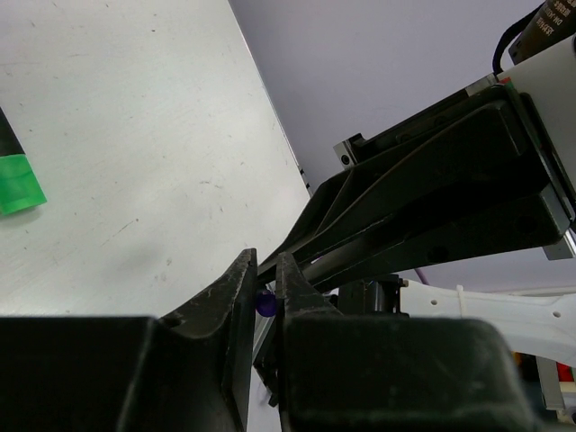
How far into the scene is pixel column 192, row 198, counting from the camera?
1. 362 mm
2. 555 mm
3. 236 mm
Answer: 1
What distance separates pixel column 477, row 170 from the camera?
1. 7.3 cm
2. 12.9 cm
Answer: 2
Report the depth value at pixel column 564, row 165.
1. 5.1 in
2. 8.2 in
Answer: 1
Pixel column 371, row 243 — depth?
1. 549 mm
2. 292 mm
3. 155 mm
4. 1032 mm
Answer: 3
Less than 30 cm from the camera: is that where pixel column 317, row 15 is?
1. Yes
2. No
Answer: 2
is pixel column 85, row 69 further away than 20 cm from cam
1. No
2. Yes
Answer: 2
